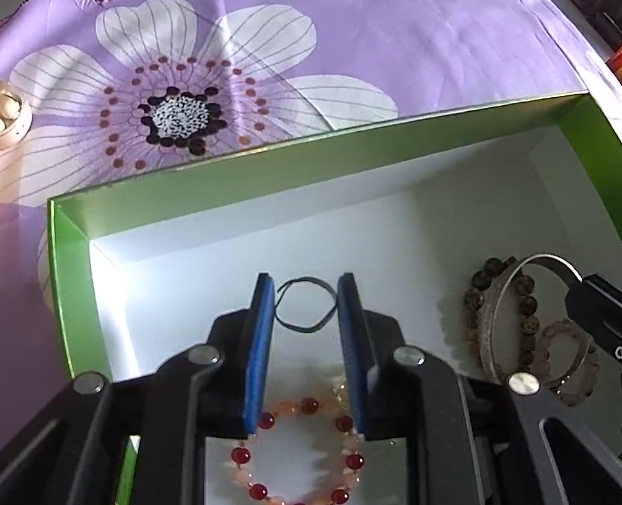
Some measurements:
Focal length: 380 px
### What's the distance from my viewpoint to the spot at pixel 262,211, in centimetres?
approx. 16.1 centimetres

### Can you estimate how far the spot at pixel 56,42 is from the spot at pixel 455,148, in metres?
approx. 0.273 metres

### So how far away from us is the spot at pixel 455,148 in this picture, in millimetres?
approx. 173 millimetres

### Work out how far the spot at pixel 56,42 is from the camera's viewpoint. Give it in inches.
approx. 7.7 inches

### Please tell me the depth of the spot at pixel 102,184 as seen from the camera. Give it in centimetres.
approx. 10.1 centimetres

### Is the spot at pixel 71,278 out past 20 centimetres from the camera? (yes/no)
no

